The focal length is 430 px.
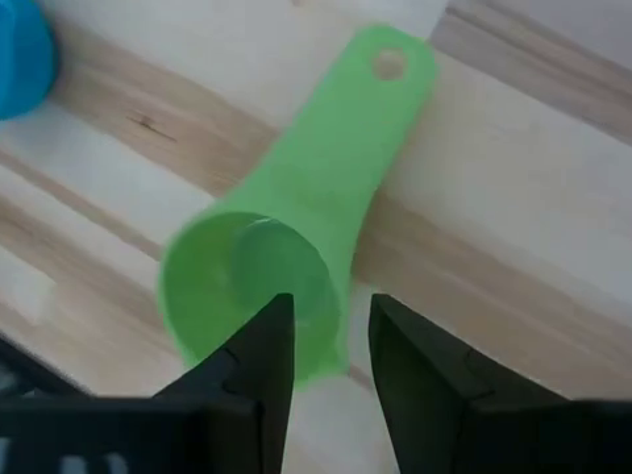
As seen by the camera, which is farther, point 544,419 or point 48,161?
point 48,161

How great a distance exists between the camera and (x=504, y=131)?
16.1 cm

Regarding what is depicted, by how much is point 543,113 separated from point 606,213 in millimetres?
44

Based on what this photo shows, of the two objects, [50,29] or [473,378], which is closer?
[473,378]

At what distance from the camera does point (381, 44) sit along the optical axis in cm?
16.1

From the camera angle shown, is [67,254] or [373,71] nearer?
[373,71]

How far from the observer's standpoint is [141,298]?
0.752ft

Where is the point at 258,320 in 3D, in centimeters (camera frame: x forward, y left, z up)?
(8.7, 1.2, -1.7)

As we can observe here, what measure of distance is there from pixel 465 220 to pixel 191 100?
0.13 m

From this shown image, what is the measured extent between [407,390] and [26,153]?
0.758 ft

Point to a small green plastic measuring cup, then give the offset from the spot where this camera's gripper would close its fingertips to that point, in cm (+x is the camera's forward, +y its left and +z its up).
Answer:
(285,250), offset (6.2, 1.7, 1.3)

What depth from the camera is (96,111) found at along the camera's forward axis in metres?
0.20

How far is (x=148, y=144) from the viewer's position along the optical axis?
19.8 cm

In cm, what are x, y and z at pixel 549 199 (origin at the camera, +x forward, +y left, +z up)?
(16.4, -8.7, 1.4)

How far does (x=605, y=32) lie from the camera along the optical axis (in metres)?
0.14

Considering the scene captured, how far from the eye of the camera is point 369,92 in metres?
0.16

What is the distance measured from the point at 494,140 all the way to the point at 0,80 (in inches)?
7.87

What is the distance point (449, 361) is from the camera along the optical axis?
71 mm
